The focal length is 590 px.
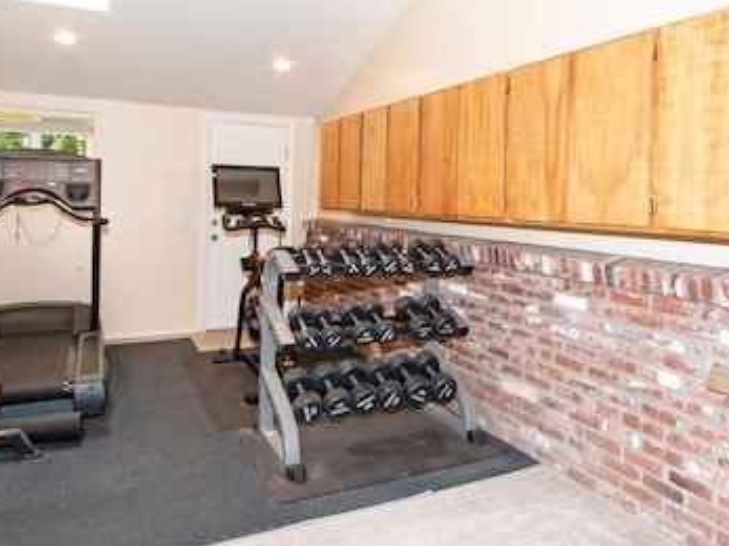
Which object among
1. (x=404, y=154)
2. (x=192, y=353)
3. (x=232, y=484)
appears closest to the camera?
(x=232, y=484)

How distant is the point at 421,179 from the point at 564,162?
55.5 inches

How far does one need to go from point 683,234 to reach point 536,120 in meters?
1.00

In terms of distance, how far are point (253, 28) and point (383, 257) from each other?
2417mm

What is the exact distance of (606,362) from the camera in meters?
2.73

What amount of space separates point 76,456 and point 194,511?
3.45ft

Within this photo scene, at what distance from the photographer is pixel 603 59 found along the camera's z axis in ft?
7.80

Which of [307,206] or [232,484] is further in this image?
[307,206]

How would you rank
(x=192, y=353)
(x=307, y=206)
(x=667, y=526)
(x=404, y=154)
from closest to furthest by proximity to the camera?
1. (x=667, y=526)
2. (x=404, y=154)
3. (x=192, y=353)
4. (x=307, y=206)

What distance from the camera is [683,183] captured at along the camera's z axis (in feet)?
6.77

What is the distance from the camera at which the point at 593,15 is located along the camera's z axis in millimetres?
2697

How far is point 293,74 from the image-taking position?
5613 millimetres

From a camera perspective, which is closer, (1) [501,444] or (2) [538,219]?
(2) [538,219]

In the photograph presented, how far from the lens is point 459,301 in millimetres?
3821

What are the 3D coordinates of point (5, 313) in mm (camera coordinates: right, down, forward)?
(-2864, 290, 5284)

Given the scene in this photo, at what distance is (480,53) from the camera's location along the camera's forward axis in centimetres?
363

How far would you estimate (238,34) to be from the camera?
4821 mm

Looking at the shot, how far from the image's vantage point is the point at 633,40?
2.23 meters

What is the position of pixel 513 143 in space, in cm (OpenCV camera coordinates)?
(80, -69, 299)

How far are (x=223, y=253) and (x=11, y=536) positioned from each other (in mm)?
4028

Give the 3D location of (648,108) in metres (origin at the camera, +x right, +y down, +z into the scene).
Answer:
(1.14, -0.66, 2.18)

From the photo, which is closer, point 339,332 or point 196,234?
point 339,332

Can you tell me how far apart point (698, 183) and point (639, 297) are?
2.21 ft
